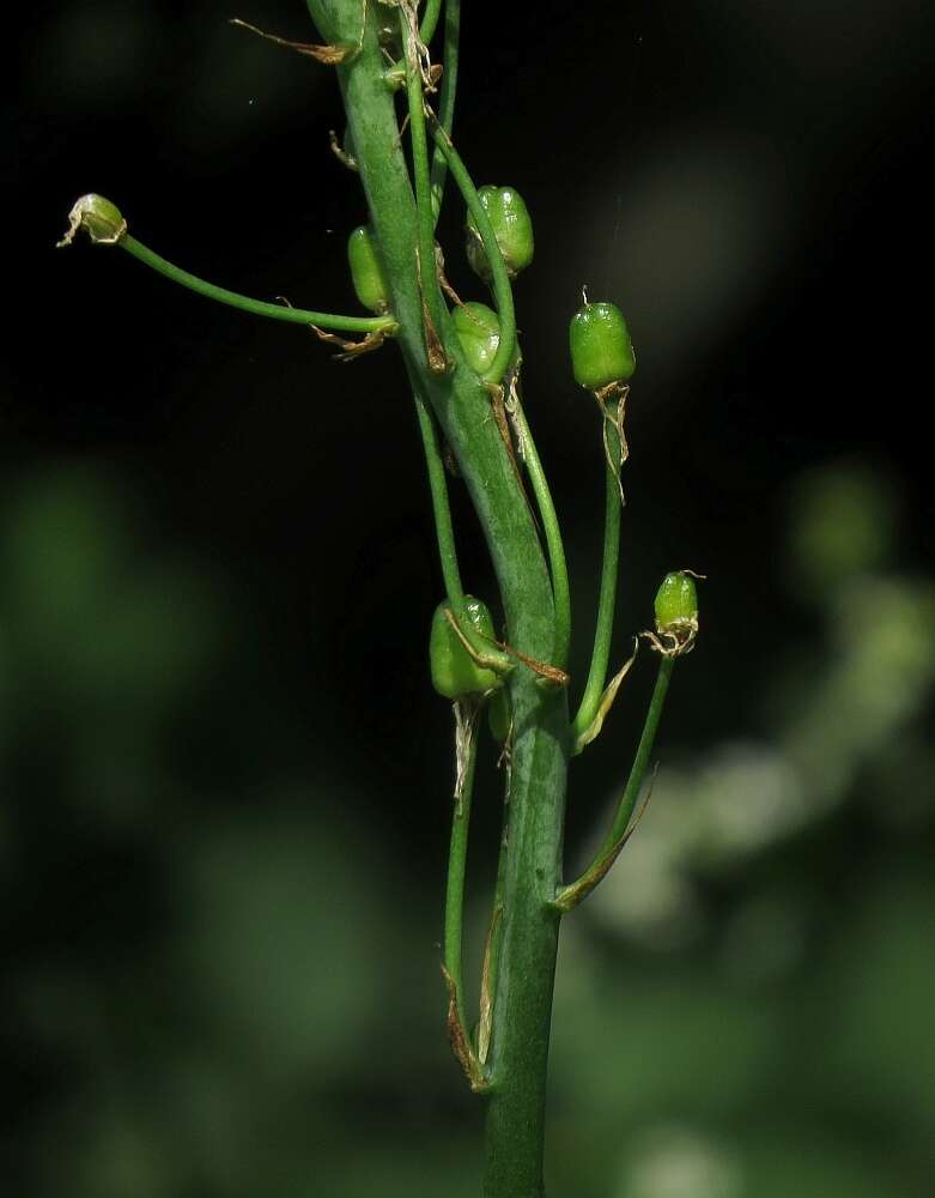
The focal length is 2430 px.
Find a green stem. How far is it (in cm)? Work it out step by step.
Location: (459, 852)
Opposite edges: (466, 1034), (468, 703)
Apparent size = √((468 − 466)² + (1034 − 703)²) = 331 px
True size ≈ 2.6 cm
Distance from the camera = focal length × true size ÷ apparent size = 2430 × 2.6 ÷ 331 = 19.1 cm
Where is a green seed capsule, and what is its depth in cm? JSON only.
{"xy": [456, 655], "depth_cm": 19.0}
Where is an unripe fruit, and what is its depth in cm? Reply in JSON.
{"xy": [600, 346], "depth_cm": 18.6}
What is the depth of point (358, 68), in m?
0.184
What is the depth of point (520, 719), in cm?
19.1
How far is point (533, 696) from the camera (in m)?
0.189
